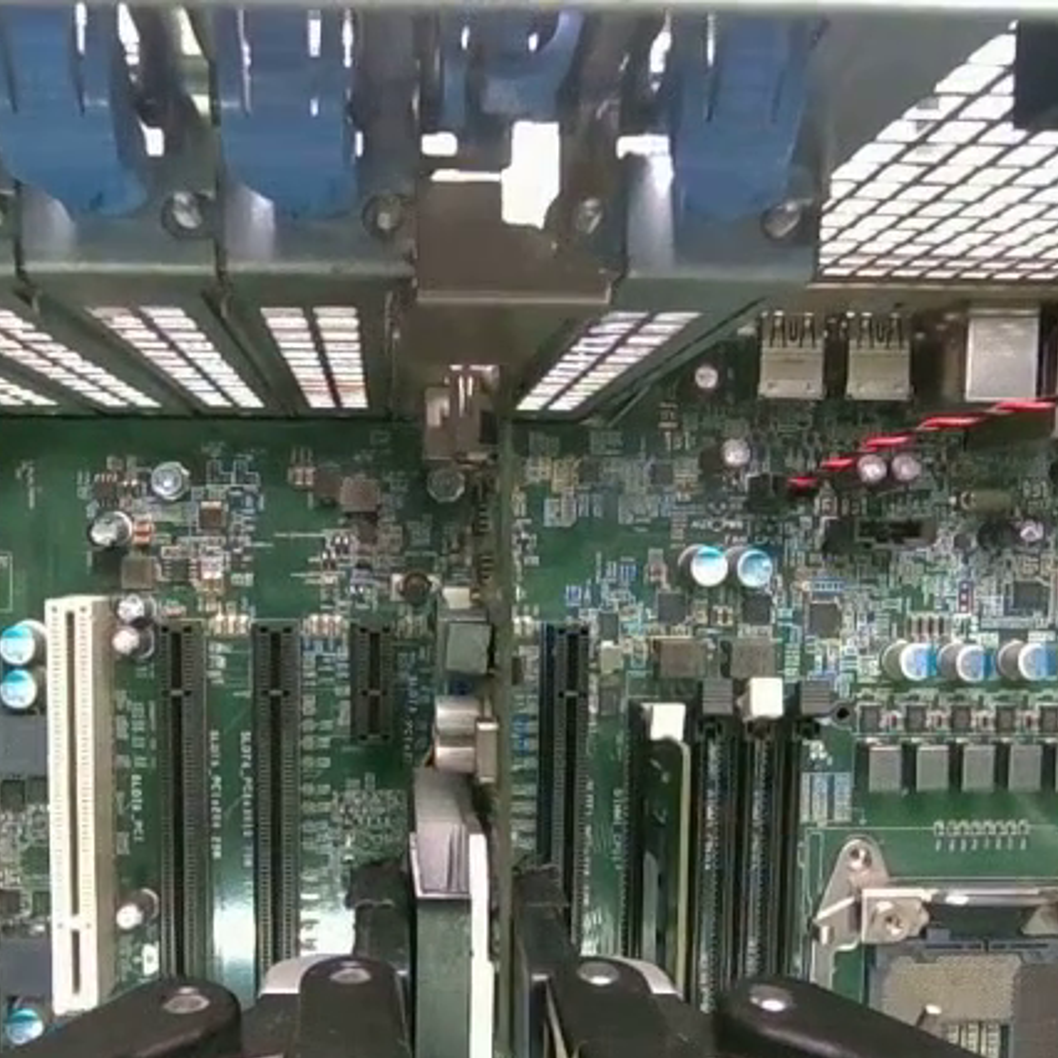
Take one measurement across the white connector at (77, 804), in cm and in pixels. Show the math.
Real size ~ 1.3 cm
Edges: (49, 804), (113, 804)
Apparent size = 113 - 49 = 64 px
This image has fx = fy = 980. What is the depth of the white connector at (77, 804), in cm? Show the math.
Depth = focal length * real size / apparent size = 980 * 1.3 / 64 = 19.9 cm
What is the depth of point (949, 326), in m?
0.187
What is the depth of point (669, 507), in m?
0.211
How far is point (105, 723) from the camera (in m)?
0.204
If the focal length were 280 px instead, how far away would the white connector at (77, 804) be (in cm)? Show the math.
Depth = focal length * real size / apparent size = 280 * 1.3 / 64 = 5.7 cm
